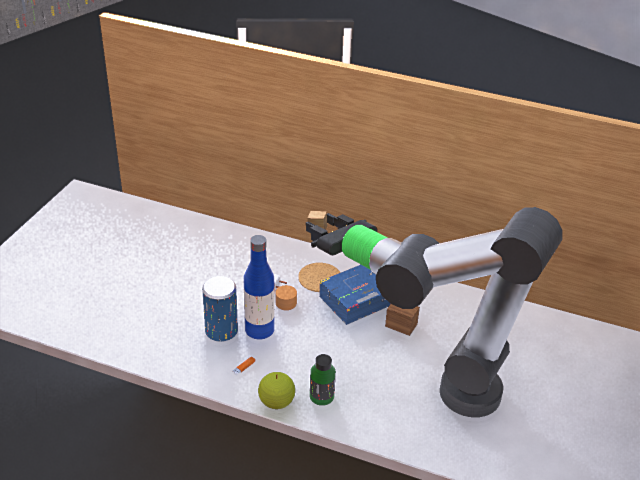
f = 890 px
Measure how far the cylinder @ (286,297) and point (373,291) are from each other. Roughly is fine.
0.2 m
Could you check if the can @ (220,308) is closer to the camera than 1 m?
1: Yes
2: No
2
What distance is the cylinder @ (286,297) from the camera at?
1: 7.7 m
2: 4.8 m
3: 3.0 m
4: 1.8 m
4
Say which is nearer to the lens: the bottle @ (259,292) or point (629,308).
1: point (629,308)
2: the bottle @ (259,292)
2
